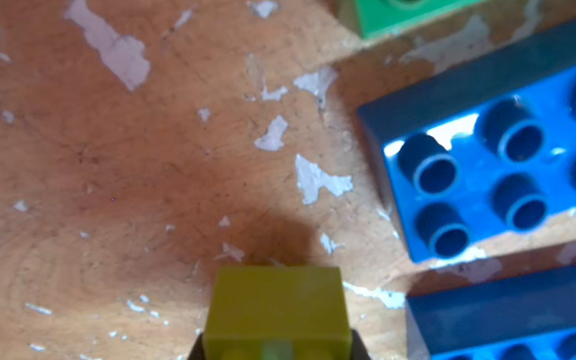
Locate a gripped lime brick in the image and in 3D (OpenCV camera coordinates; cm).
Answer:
[277, 324], at (-0.3, 3.1, 8.2)

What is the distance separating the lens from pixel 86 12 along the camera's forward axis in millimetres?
66

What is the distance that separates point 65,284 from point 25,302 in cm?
1.4

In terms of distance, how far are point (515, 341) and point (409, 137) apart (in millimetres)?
72

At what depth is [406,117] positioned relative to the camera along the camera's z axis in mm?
69

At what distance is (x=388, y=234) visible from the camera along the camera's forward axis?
10.1cm

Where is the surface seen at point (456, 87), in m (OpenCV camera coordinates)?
(0.034, -0.018, 0.070)

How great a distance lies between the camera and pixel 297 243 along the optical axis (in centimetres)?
9.9

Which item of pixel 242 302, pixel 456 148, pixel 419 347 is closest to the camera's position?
pixel 456 148

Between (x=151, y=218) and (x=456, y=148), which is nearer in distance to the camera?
(x=456, y=148)

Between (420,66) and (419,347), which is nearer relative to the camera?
(420,66)

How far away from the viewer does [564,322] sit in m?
0.10

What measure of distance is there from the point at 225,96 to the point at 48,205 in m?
0.05

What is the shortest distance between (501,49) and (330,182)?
4.8 cm

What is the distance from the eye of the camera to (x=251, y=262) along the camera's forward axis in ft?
0.33

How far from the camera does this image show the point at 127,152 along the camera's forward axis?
81 millimetres

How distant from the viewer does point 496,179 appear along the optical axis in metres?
0.07

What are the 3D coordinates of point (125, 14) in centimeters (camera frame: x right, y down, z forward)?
(-3.3, -3.1, 6.7)
